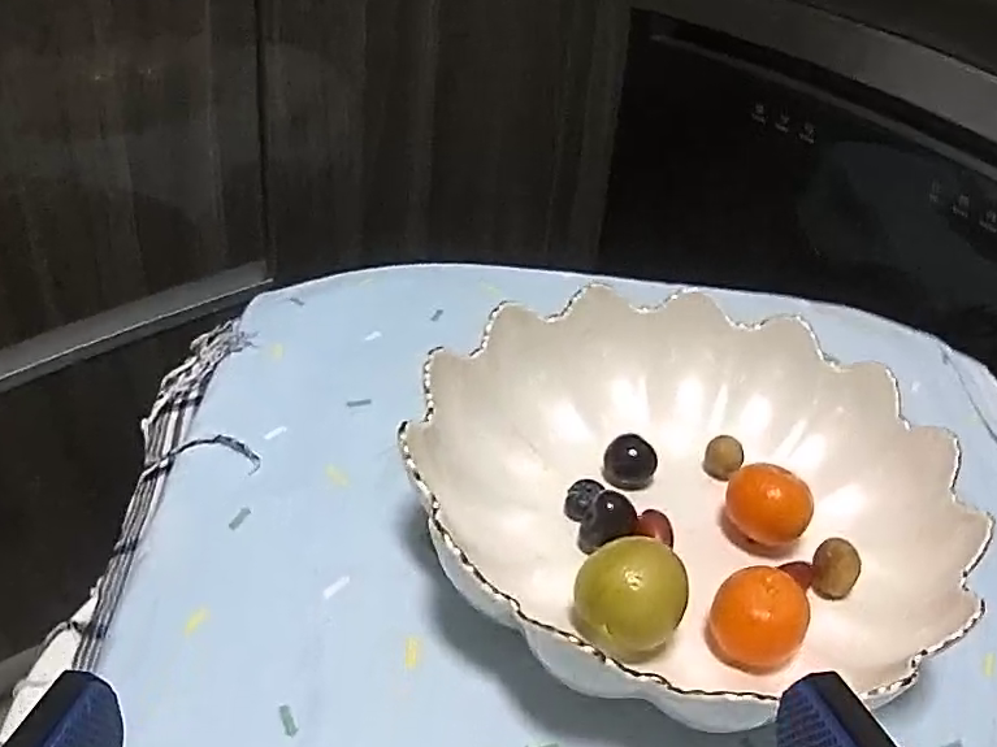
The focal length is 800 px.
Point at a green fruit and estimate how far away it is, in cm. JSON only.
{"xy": [634, 585], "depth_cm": 30.7}
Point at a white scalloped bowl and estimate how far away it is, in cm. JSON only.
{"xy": [525, 415], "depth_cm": 42.5}
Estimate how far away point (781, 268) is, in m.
0.716
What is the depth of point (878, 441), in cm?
39.1
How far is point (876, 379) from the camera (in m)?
0.400
